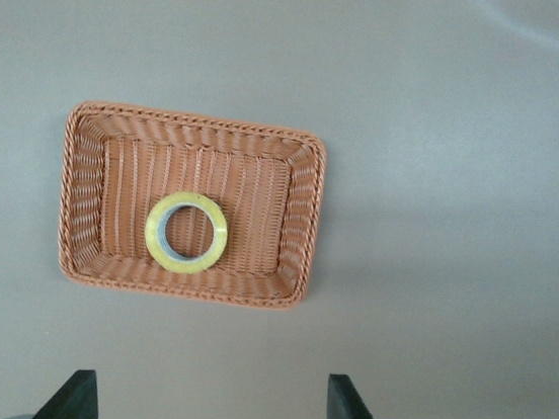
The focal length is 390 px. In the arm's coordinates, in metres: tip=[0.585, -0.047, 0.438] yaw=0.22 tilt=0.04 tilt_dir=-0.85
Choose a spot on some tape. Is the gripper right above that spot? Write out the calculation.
Tape: pixel (185, 231)
Spot straight below the gripper: (226, 253)
Gap right in the image ≈ -0.060 m
Gap up in the image ≈ 0.036 m
Image right, in the arm's axes = (cos(yaw), sin(yaw)) = (cos(0.22), sin(0.22)) = (0.976, 0.218)
Image up, in the arm's axes = (-sin(yaw), cos(yaw)) = (-0.218, 0.976)
Move = gap right × image right + gap up × image up = -0.060 × (0.976, 0.218) + 0.036 × (-0.218, 0.976) = (-0.066, 0.022) m
Goal = tip + move = (0.585, -0.047) + (-0.066, 0.022) = (0.519, -0.025) m
Length of the move = √((-0.066)² + 0.022²) = 0.070 m
Lined up (within 0.02 m)? 0.070 ≥ 0.02, so no
